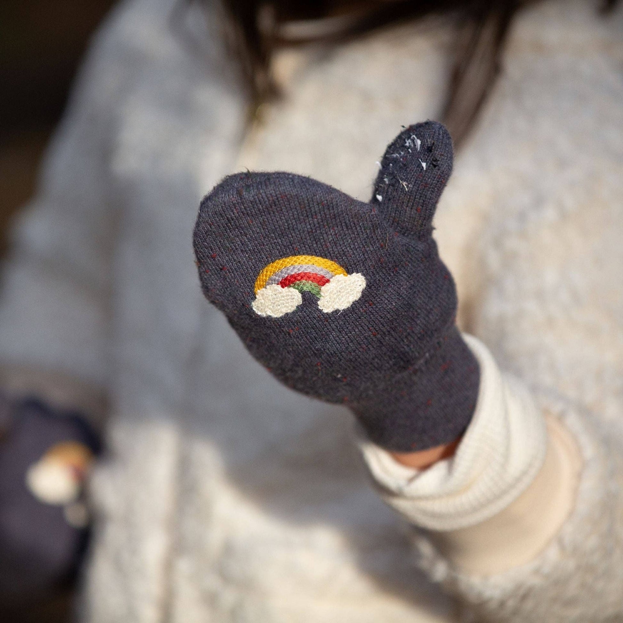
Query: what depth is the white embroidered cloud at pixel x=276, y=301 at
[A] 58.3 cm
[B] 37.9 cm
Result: B
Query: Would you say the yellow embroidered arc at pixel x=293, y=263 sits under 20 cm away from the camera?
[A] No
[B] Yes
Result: A
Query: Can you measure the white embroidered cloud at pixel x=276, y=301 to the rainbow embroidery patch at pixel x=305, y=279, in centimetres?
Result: 1.5 cm
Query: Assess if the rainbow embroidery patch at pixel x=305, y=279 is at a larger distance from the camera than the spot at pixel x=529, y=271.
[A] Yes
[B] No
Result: B
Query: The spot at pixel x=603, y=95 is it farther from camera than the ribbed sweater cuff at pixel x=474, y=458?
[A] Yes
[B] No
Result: A
